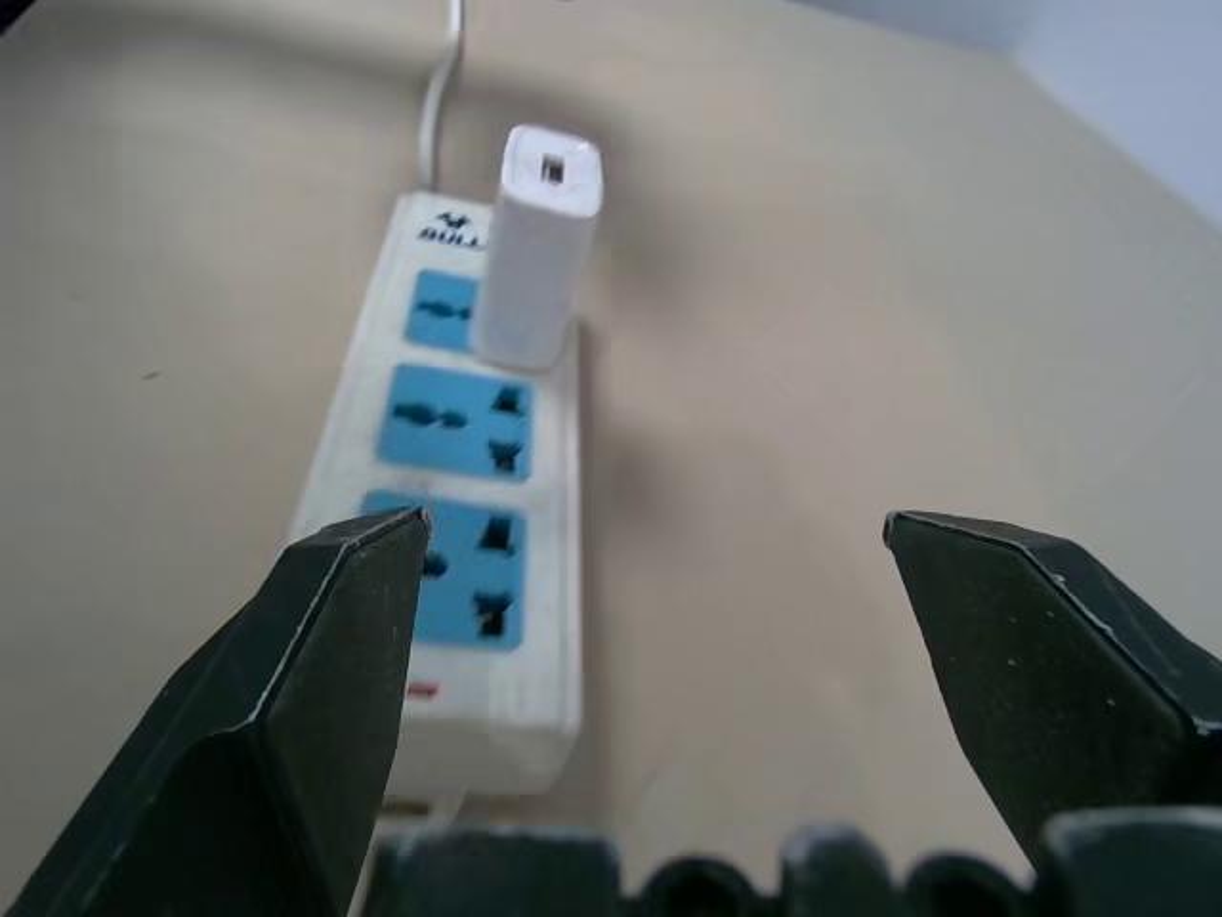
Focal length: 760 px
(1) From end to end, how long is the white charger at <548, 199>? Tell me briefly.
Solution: around 6.2cm
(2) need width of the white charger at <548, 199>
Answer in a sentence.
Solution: I'd estimate 2.4cm.
